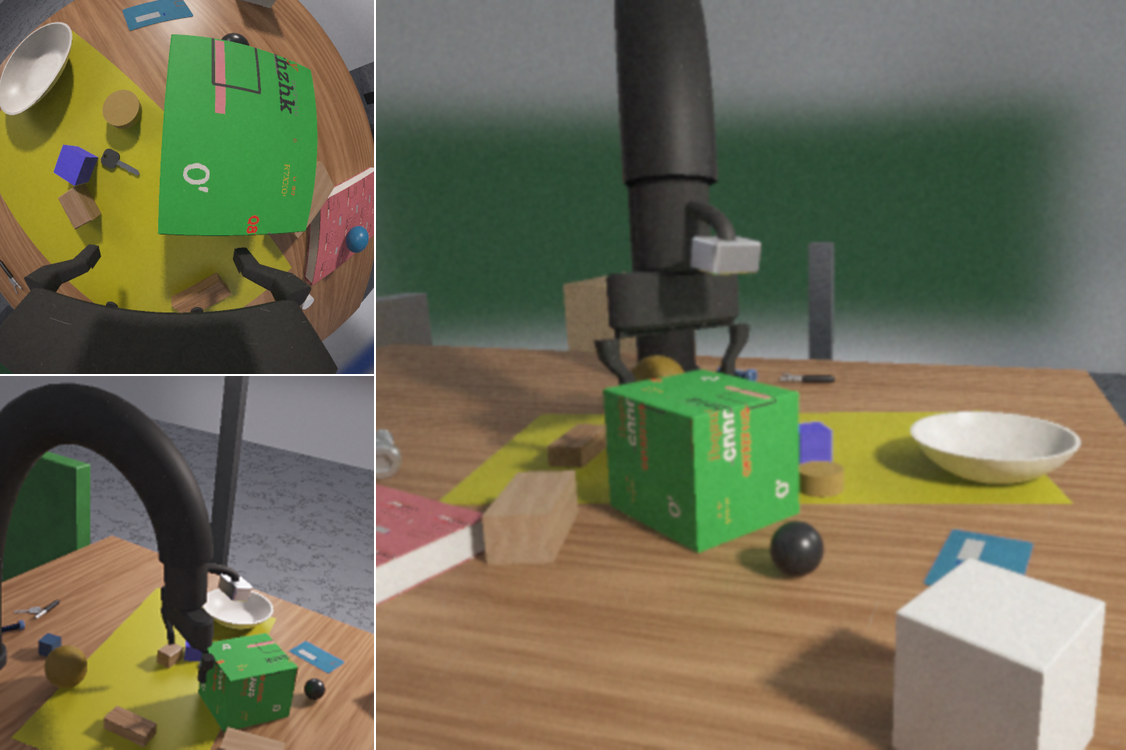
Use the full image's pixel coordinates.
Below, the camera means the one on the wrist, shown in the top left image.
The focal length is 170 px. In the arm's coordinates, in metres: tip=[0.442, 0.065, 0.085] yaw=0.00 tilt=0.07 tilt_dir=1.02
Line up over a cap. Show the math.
Cap: pixel (122, 109)
Where the gripper would land: (167, 221)
Offset right in the picture ~ -0.042 m
Offset up in the picture ~ 0.116 m
Picture right, in the arm's axes = (cos(yaw), sin(yaw)) = (cos(0.00), sin(0.00)) = (1.000, 0.000)
Picture up, in the arm's axes = (-sin(yaw), cos(yaw)) = (0.000, 1.000)
Move = offset right * picture right + offset up * picture up = -0.042 * (1.000, 0.000) + 0.116 * (0.000, 1.000) = (-0.042, 0.116) m
New position = tip + move = (0.442, 0.065) + (-0.042, 0.116) = (0.400, 0.181) m
Length of the move = sqrt((-0.042)**2 + 0.116**2) = 0.123 m
Lined up before the move (within 0.02 m)? 0.123 >= 0.02, so no
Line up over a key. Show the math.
Key: pixel (115, 161)
Where the gripper would land: (167, 221)
Offset right in the picture ~ -0.054 m
Offset up in the picture ~ 0.065 m
Picture right, in the arm's axes = (cos(yaw), sin(yaw)) = (cos(0.00), sin(0.00)) = (1.000, 0.000)
Picture up, in the arm's axes = (-sin(yaw), cos(yaw)) = (0.000, 1.000)
Move = offset right * picture right + offset up * picture up = -0.054 * (1.000, 0.000) + 0.065 * (0.000, 1.000) = (-0.054, 0.065) m
New position = tip + move = (0.442, 0.065) + (-0.054, 0.065) = (0.388, 0.130) m
Length of the move = sqrt((-0.054)**2 + 0.065**2) = 0.085 m
Lined up before the move (within 0.02 m)? 0.085 >= 0.02, so no
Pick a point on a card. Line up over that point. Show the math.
Card: pixel (155, 12)
Where the gripper would land: (167, 221)
Offset right in the picture ~ -0.019 m
Offset up in the picture ~ 0.270 m
Picture right, in the arm's axes = (cos(yaw), sin(yaw)) = (cos(0.00), sin(0.00)) = (1.000, 0.000)
Picture up, in the arm's axes = (-sin(yaw), cos(yaw)) = (0.000, 1.000)
Move = offset right * picture right + offset up * picture up = -0.019 * (1.000, 0.000) + 0.270 * (0.000, 1.000) = (-0.019, 0.270) m
New position = tip + move = (0.442, 0.065) + (-0.019, 0.270) = (0.423, 0.335) m
Length of the move = sqrt((-0.019)**2 + 0.270**2) = 0.271 m
Lined up before the move (within 0.02 m)? 0.271 >= 0.02, so no
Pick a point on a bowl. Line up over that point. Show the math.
Bowl: pixel (34, 68)
Where the gripper would land: (167, 221)
Offset right in the picture ~ -0.194 m
Offset up in the picture ~ 0.211 m
Picture right, in the arm's axes = (cos(yaw), sin(yaw)) = (cos(0.00), sin(0.00)) = (1.000, 0.000)
Picture up, in the arm's axes = (-sin(yaw), cos(yaw)) = (0.000, 1.000)
Move = offset right * picture right + offset up * picture up = -0.194 * (1.000, 0.000) + 0.211 * (0.000, 1.000) = (-0.194, 0.211) m
New position = tip + move = (0.442, 0.065) + (-0.194, 0.211) = (0.248, 0.276) m
Length of the move = sqrt((-0.194)**2 + 0.211**2) = 0.287 m
Lined up before the move (within 0.02 m)? 0.287 >= 0.02, so no
